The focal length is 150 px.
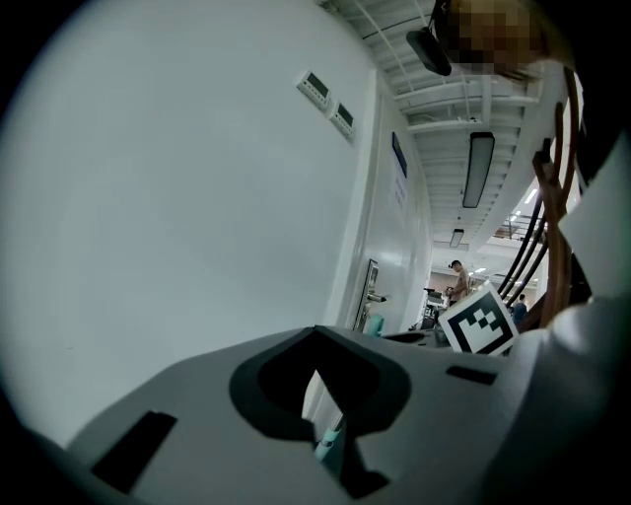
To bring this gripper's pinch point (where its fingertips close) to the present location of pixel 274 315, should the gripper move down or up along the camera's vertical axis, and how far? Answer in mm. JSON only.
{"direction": "down", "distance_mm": 62}

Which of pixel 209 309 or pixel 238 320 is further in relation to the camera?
pixel 238 320

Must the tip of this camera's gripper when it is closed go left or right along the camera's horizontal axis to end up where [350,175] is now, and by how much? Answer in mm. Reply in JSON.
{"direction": "right", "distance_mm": 88}

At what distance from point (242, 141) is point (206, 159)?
61 mm

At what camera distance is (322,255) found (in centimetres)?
33.4

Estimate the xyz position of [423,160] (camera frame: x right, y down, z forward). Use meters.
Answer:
(1.333, -1.139, 1.420)

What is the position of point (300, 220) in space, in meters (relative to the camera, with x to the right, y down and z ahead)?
(-0.028, -0.061, 0.276)

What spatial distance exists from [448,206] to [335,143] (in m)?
3.04

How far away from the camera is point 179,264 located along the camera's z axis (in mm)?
148

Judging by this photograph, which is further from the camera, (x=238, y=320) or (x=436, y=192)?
(x=436, y=192)

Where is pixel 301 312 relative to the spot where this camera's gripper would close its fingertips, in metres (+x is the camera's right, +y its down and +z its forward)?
(-0.038, 0.075, 0.195)

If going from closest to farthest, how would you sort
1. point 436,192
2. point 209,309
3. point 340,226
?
point 209,309 → point 340,226 → point 436,192

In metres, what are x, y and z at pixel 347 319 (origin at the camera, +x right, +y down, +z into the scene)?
(0.103, 0.213, 0.447)

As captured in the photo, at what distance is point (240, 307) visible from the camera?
0.21 metres

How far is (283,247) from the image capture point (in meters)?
0.26

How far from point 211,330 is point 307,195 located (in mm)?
285

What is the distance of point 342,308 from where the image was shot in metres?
0.37

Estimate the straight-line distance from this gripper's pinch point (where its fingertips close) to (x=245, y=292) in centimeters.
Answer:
15.8

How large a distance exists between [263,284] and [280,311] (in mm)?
68

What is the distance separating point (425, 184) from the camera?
66.77 inches

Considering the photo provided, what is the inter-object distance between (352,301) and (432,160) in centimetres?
203.3

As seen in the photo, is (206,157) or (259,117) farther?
(259,117)

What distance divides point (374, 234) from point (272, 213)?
1.278 feet

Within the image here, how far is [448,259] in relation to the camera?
409.9cm

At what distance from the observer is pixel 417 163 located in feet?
3.86

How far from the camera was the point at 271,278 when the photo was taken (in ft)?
0.81

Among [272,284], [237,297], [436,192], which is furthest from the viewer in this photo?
[436,192]
